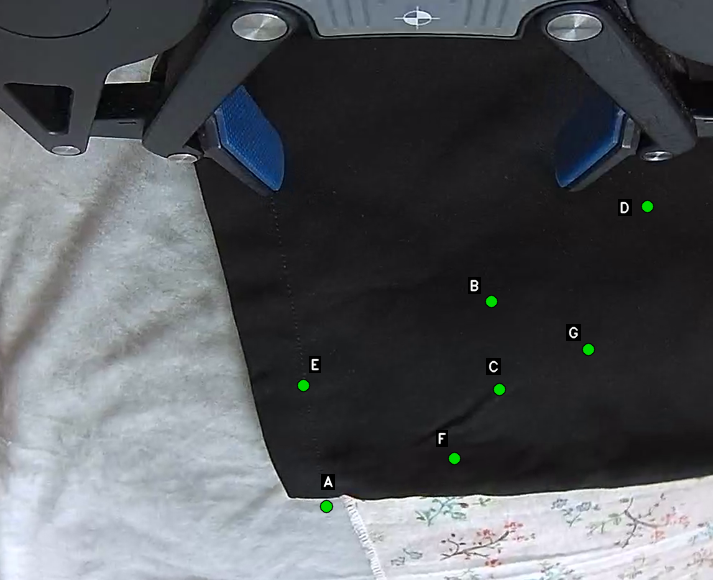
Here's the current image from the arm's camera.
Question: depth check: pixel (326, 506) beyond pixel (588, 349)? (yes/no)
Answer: Yes

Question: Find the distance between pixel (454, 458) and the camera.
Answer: Roughly 9.9in

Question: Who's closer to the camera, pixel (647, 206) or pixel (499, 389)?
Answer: Pixel (647, 206)

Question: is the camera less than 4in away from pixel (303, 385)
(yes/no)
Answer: No

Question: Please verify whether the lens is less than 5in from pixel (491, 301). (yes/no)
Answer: No

